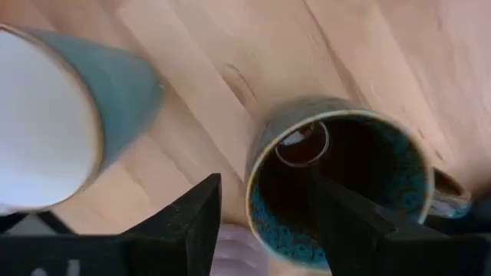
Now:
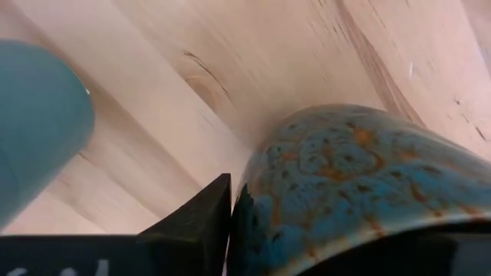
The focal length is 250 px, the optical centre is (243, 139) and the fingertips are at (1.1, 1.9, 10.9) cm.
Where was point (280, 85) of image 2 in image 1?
[287, 88]
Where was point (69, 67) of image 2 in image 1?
[152, 70]
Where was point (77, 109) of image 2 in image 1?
[149, 97]
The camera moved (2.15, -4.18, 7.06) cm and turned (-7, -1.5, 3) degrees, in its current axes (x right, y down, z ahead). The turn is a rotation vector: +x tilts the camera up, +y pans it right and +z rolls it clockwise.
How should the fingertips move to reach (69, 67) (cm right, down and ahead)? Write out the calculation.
Match in image 1: (152, 70)
Lens distortion: small
Without the rotation = (152, 70) rotated by (7, 1.5, -3) degrees = (151, 42)
Shift in x = 151 − 69 = 82 px
Pixels from centre = 151 − 243 = -92 px
Depth = (focal length × move right − pixels from centre × move ahead) / shift = (250 × 2.15 − (-92) × 7.06) / 82 = (537.5 − (-649.52)) / 82 = 1187.02 / 82 = 14.5 cm
Right of the camera ≈ -10.2 cm
Down from the camera ≈ -4.3 cm
Offset = (right, down, depth) − fingertips = (-10.2, -4.3, 14.5) − (1.1, 1.9, 10.9) = (-11.3, -6.2, 3.6) cm
If I closed now, would that point be between the fingertips? no
